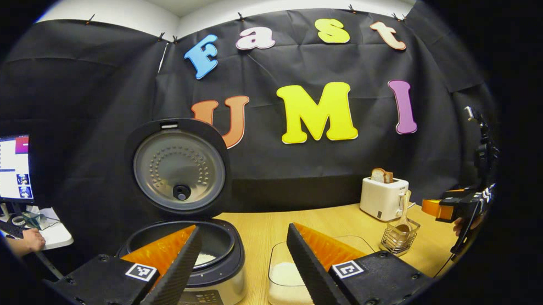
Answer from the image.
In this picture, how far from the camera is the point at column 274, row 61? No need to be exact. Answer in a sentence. Looking through the camera, the point at column 274, row 61 is about 73 cm away.
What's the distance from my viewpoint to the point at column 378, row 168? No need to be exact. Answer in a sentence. In camera coordinates, the point at column 378, row 168 has a depth of 56 cm.
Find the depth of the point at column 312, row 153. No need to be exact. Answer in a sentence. The depth of the point at column 312, row 153 is 71 cm.
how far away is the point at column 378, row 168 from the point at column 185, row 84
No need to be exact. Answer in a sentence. A straight line from the point at column 185, row 84 to the point at column 378, row 168 would be 105 cm long.
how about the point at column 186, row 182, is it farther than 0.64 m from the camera No.
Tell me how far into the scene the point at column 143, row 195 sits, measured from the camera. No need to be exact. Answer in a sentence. The distance from the camera to the point at column 143, row 195 is 28 cm.
